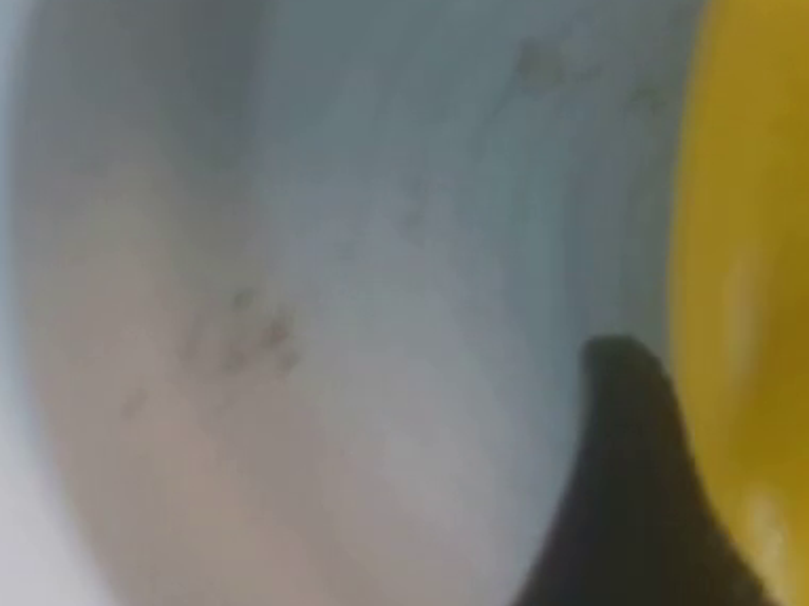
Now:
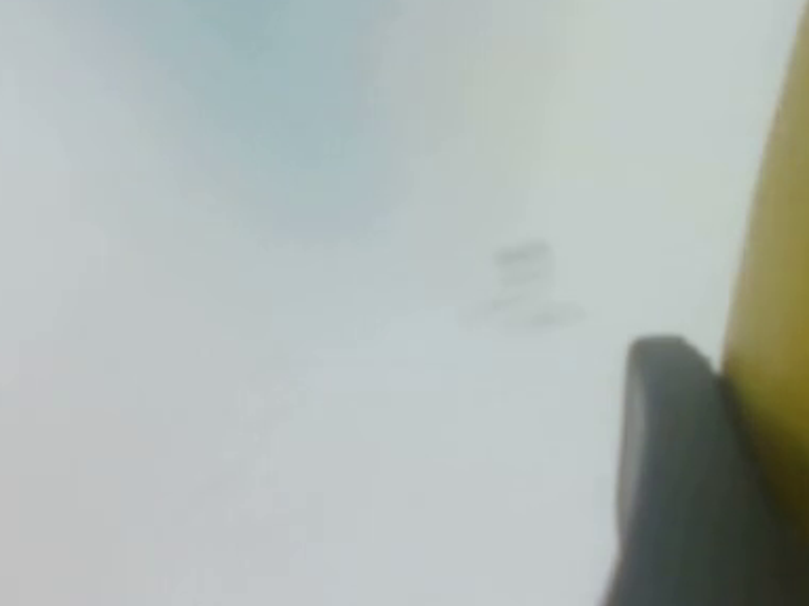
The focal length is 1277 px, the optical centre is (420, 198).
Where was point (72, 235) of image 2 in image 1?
out of view
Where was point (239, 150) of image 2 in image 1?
out of view
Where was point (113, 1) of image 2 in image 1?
out of view
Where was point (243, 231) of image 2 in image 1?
out of view
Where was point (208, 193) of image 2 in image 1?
out of view
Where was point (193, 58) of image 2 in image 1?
out of view
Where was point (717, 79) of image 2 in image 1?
out of view
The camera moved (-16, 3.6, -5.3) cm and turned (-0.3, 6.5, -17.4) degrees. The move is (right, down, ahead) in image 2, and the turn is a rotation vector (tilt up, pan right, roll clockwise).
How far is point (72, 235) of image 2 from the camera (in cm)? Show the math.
In image 1: out of view, so can't triangulate
Estimated depth ≈ 23.8 cm
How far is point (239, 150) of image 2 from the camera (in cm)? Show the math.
In image 1: out of view, so can't triangulate
Estimated depth ≈ 23.7 cm
